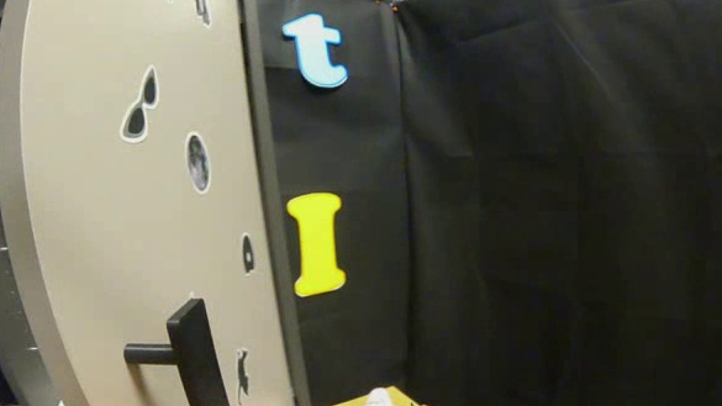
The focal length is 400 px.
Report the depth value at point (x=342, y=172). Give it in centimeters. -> 113.9 centimeters
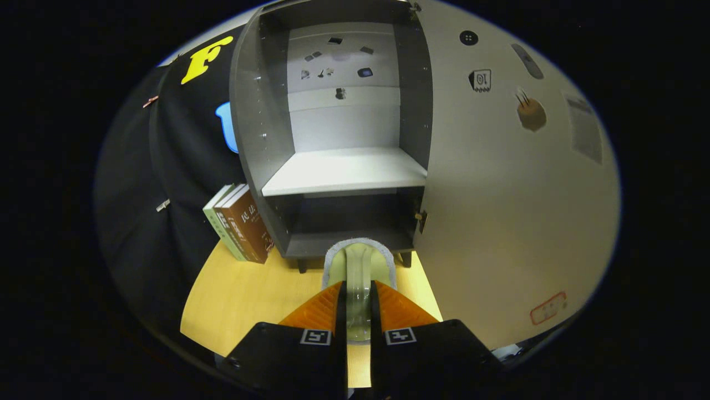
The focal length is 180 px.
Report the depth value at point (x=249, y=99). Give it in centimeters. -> 24.9 centimeters
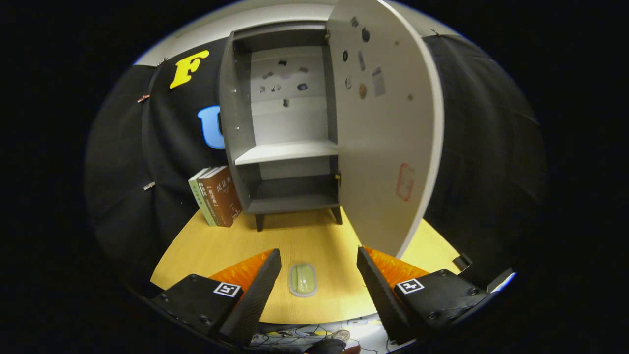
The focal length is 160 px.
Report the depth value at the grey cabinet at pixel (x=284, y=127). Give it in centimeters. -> 69.1 centimeters
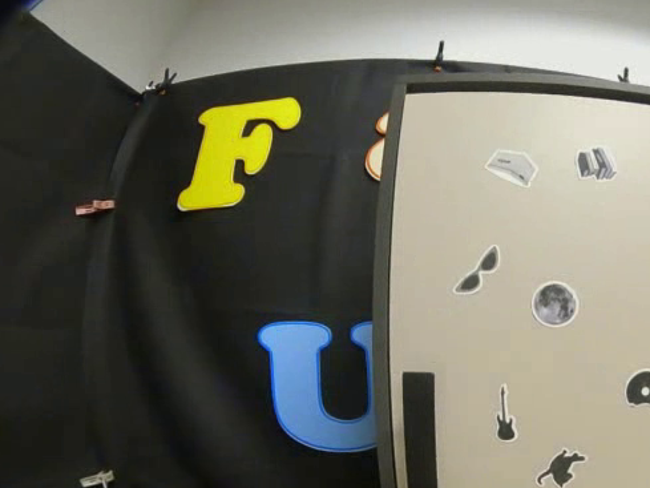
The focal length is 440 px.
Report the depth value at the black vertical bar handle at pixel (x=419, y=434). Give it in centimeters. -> 37.1 centimeters
